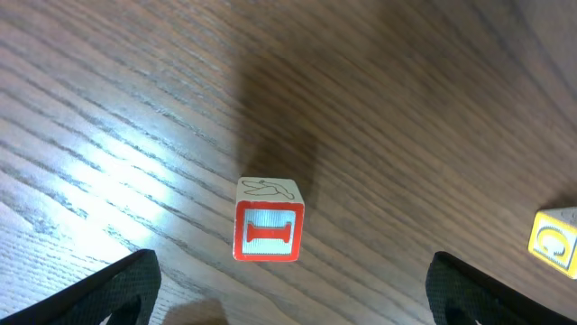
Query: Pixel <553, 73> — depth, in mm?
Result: 161 millimetres.
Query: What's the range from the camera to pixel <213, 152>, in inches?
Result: 5.8 inches.
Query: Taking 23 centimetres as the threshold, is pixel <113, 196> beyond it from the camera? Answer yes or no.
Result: No.
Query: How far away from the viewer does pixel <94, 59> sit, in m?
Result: 0.129 metres.
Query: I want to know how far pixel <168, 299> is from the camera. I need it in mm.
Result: 168 millimetres.
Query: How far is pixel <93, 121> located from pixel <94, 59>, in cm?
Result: 2.8 centimetres.
